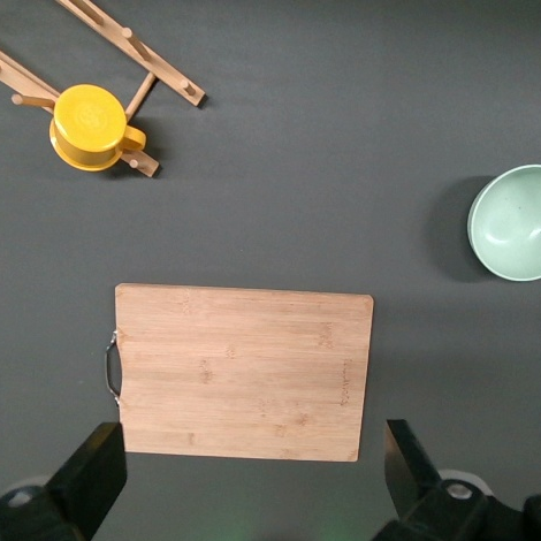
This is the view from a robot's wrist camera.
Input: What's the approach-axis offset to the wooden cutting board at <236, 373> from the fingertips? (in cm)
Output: Looks like 42.2 cm.
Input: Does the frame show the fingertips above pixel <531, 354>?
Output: No.
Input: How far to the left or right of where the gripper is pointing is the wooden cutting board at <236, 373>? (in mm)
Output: It comes to 54 mm left.
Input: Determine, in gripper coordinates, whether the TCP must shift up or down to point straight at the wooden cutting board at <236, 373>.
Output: It's down.
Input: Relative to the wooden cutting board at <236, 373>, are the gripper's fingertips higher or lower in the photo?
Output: The gripper's fingertips are lower in the photo.
